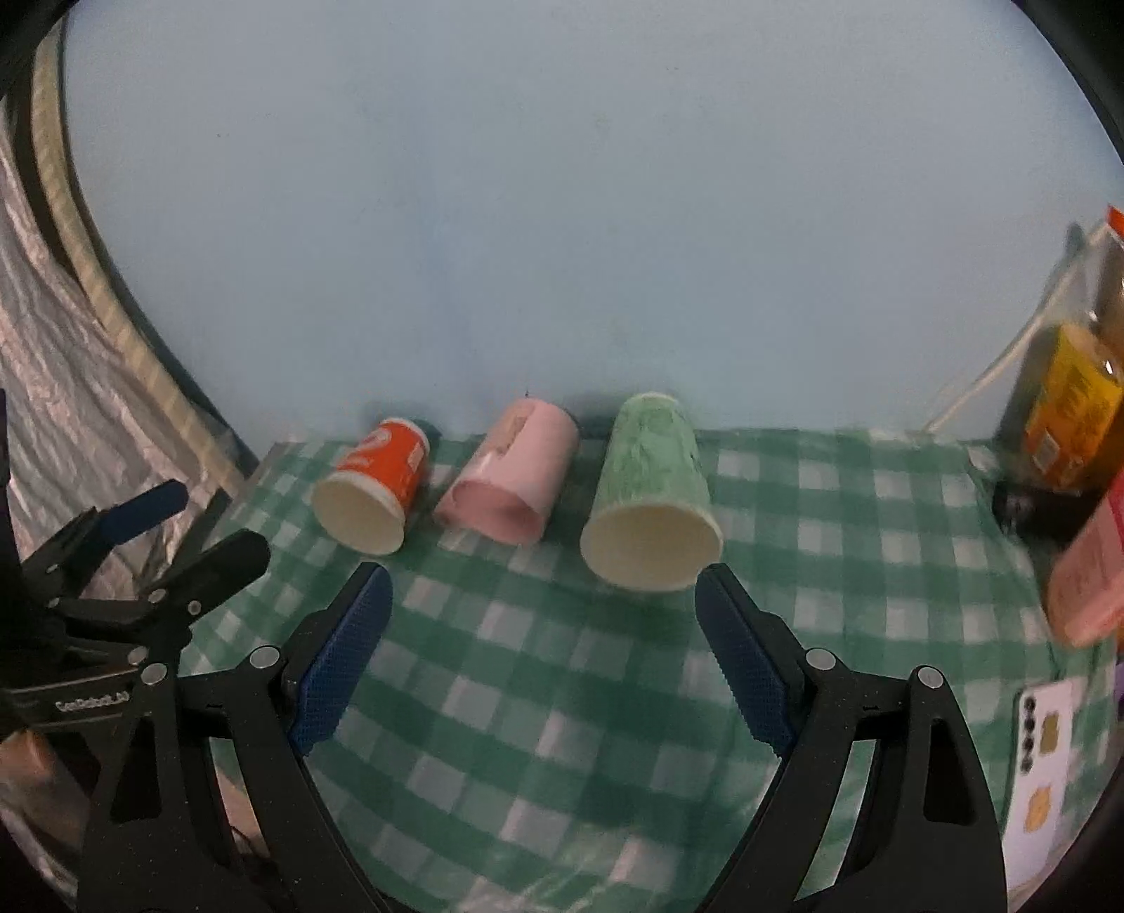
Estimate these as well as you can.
Would sliding the green paper cup at pixel x=650, y=492 rightward in the image start closing the horizontal gap to the orange paper cup at pixel x=373, y=489? no
If the camera swivels sideways, in which direction, left or right, is the orange paper cup at pixel x=373, y=489 lost before it is ever centred? right
